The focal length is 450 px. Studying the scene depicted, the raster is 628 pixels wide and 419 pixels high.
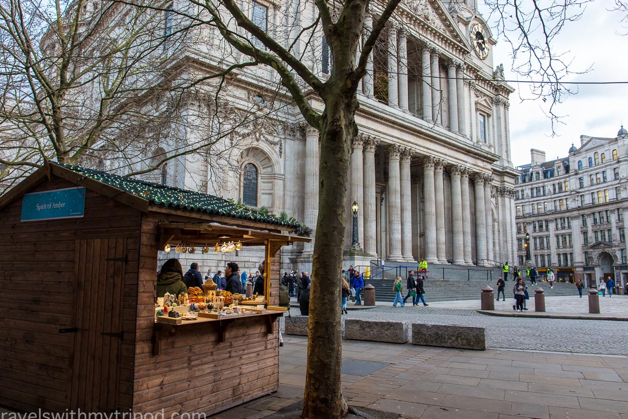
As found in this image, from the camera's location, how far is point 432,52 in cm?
4047

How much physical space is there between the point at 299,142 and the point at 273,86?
5.11 metres

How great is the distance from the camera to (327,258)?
230 inches

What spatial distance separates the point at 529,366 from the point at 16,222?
30.9 ft

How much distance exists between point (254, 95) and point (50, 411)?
24.6 metres

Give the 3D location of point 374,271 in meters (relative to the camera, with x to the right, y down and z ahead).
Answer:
(4.24, 4.29, 31.38)

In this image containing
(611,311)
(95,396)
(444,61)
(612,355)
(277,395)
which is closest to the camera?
(95,396)

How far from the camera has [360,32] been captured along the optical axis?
21.9ft

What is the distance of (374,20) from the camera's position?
1107 centimetres

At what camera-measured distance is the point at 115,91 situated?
44.4ft

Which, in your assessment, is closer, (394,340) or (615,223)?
(394,340)

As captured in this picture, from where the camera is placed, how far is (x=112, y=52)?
11.8m

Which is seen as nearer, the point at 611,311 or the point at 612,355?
the point at 612,355

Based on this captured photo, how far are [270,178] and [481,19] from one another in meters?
36.4

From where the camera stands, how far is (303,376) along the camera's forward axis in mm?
8233

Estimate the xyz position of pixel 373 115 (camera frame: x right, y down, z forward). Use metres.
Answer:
(4.54, -7.11, 34.45)

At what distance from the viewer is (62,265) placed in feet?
19.1

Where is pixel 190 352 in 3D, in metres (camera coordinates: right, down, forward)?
(-1.58, 1.83, 5.72)

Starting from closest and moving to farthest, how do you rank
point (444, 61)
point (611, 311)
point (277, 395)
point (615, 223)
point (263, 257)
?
point (277, 395) < point (611, 311) < point (263, 257) < point (444, 61) < point (615, 223)

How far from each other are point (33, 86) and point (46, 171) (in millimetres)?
6843

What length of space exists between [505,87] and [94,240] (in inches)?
2170

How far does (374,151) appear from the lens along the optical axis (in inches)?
1369

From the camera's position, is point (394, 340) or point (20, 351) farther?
point (394, 340)
